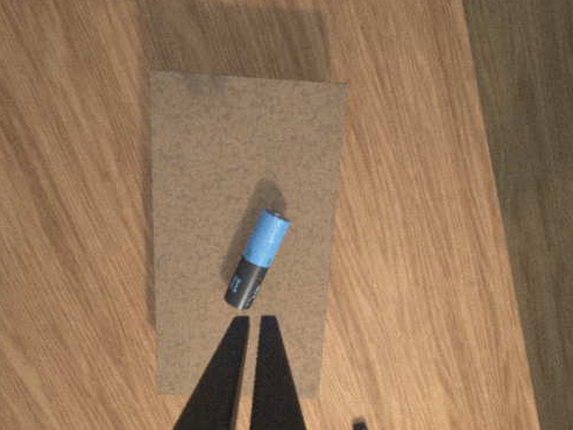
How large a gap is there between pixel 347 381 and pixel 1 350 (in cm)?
33.8

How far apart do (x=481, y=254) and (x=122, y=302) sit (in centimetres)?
34.1

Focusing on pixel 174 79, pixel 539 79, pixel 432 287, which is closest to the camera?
pixel 174 79

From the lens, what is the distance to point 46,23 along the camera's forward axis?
0.748 ft

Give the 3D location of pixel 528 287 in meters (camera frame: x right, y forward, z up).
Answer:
(0.819, 0.994, -0.245)

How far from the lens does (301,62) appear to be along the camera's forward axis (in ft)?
0.789

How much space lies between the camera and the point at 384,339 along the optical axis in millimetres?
289

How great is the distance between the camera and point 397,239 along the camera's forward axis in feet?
0.890

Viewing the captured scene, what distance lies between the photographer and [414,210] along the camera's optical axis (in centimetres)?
26.7

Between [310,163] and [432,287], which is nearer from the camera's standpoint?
[310,163]

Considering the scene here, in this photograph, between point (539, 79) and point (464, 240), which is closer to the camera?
point (464, 240)

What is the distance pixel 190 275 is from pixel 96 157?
0.439ft

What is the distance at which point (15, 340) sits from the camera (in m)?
0.275

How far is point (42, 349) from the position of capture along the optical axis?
0.909 ft

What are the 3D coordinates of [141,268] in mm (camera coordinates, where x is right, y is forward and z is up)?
(-133, 267, -49)

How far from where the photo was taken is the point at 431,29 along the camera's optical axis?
0.240m

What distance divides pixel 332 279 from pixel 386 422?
0.173 meters
